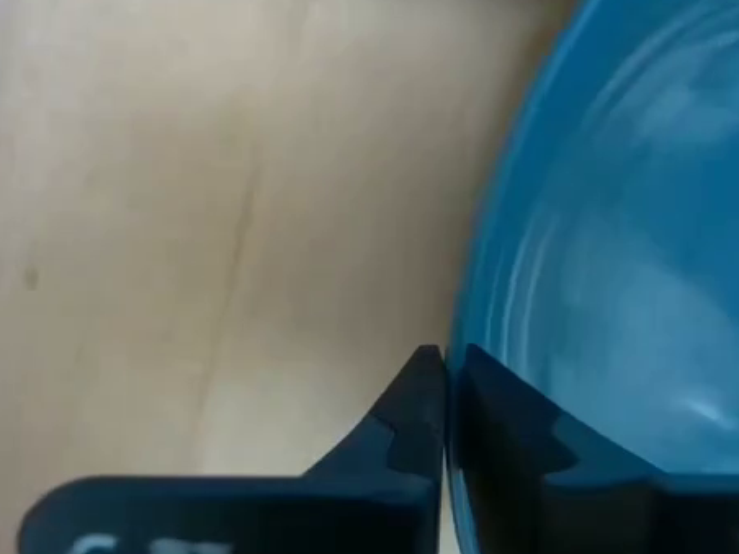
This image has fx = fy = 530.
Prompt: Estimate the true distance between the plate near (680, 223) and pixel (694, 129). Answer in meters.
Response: 0.021

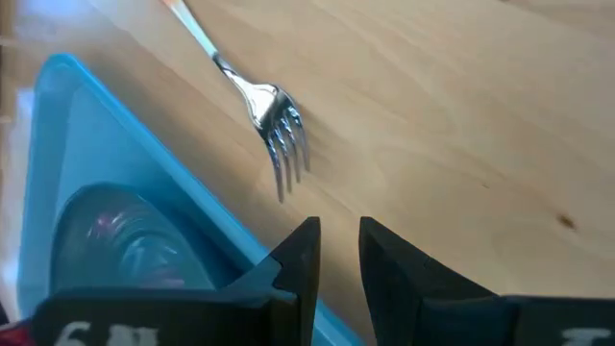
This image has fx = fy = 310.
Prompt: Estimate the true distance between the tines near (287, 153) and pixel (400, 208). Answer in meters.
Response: 0.060

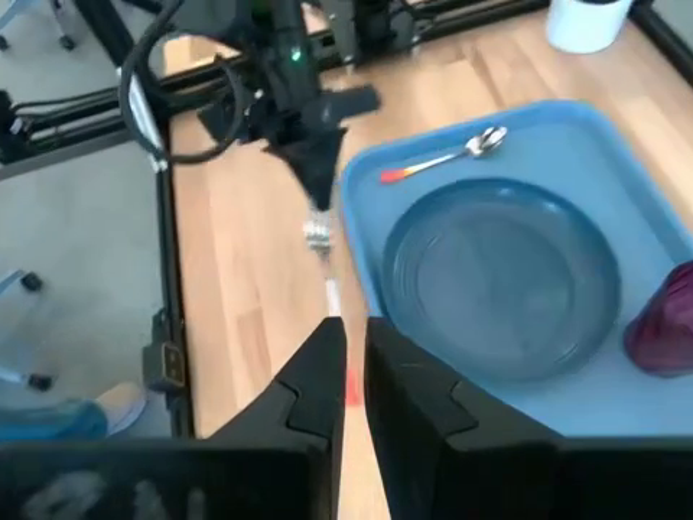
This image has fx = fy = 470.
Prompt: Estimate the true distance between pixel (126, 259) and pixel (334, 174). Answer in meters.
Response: 1.425

